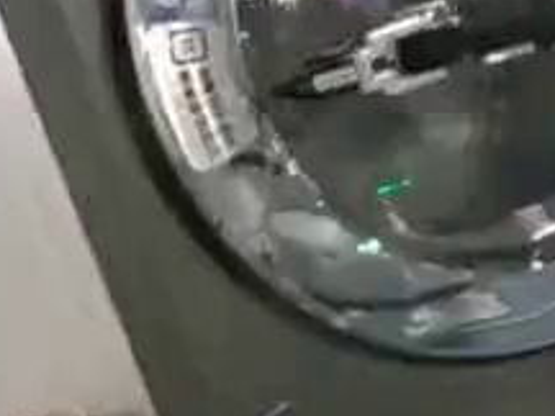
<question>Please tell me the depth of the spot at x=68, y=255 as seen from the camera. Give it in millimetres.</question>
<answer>1757</answer>
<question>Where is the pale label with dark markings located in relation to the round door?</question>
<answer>The label is on the left part of the round door's rim.</answer>
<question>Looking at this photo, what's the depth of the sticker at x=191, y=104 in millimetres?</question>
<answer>647</answer>
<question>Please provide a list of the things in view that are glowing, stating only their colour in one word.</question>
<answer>Green</answer>
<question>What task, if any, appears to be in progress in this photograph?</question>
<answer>The camera appears to be facing the closed round door of a front-loading appliance, but no definite task can be determined.</answer>
